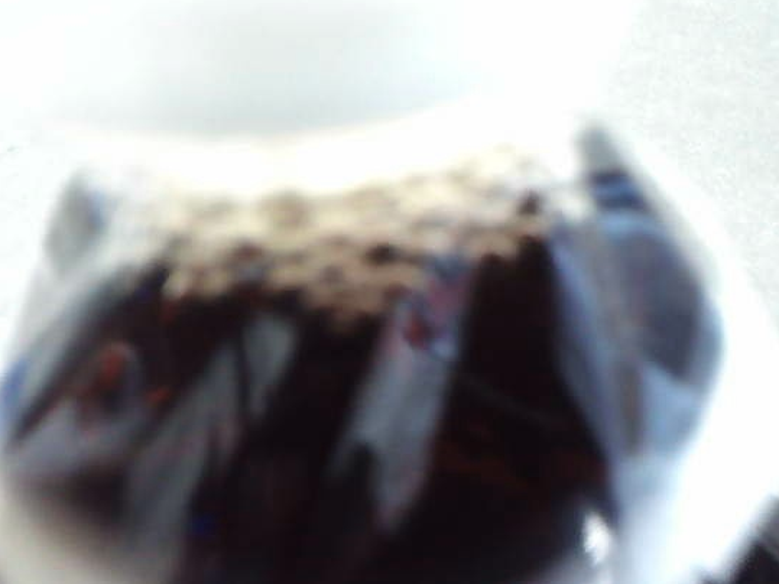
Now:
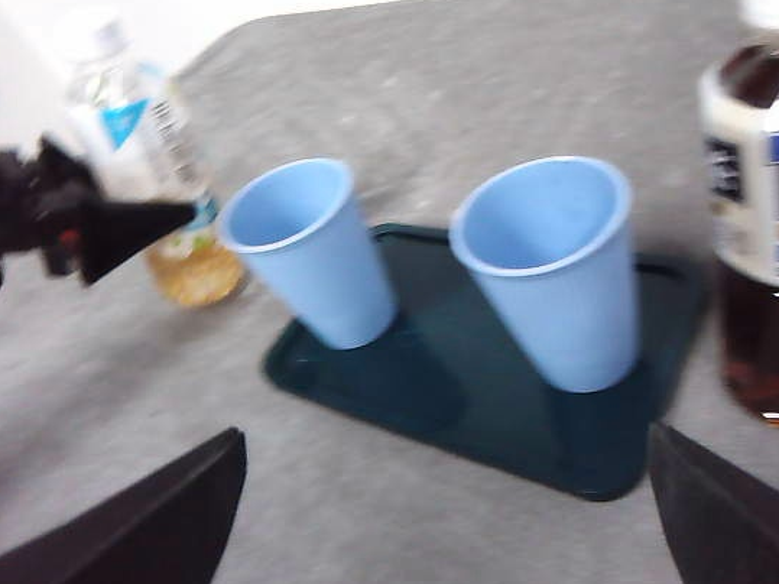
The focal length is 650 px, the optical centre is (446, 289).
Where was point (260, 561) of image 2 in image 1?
out of view
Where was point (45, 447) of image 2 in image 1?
out of view
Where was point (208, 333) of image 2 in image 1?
out of view
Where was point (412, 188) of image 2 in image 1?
out of view
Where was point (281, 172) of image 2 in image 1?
out of view
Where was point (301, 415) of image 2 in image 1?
out of view
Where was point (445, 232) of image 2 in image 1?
out of view
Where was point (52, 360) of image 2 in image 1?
out of view
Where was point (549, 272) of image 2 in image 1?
out of view
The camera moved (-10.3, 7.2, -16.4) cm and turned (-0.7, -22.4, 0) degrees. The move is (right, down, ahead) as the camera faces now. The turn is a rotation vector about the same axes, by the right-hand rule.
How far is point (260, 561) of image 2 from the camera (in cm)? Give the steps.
In image 1: out of view, so can't triangulate
Depth by eye ≈ 34.8 cm
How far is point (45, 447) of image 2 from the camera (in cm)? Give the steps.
In image 1: out of view, so can't triangulate
Depth by eye ≈ 46.9 cm
